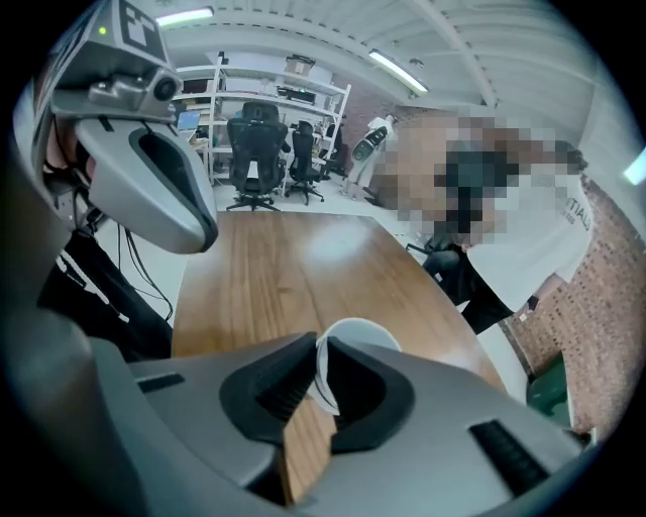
If I drew a straight line from point (x=415, y=207) to point (x=315, y=238), how long would it be (centimeters)?
=> around 304 cm
If I drew a straight line from point (x=242, y=204) to point (x=204, y=138), how long would it be (centimeters)?
=> around 123 cm
If I drew a straight line from point (x=436, y=241) to point (x=286, y=263), how long would it be (centimeters)?
=> around 260 cm
How far away does point (x=415, y=207) sit from the point where this was shot (centimeters)?
=> around 264 cm
Tell me if point (x=242, y=204) is farther away than point (x=436, y=241). Reply YES or NO.
=> NO
Say the depth of point (x=288, y=235). [centimeters]
=> around 38 cm
How far into the scene is point (x=204, y=138), counting from the camera (centimeters)?
=> around 151 cm
